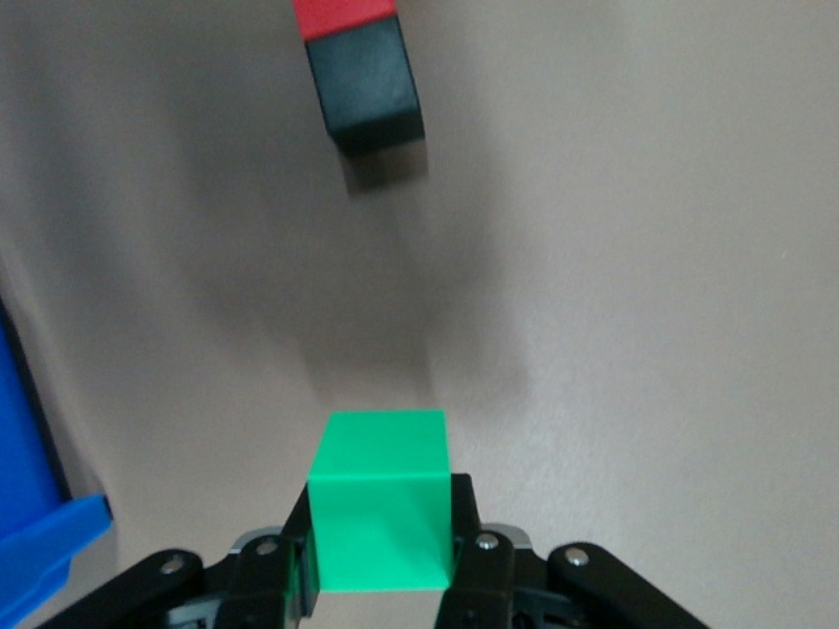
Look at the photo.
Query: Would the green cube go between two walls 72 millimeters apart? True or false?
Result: true
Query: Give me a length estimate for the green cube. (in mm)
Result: 48
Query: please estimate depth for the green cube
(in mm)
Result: 121
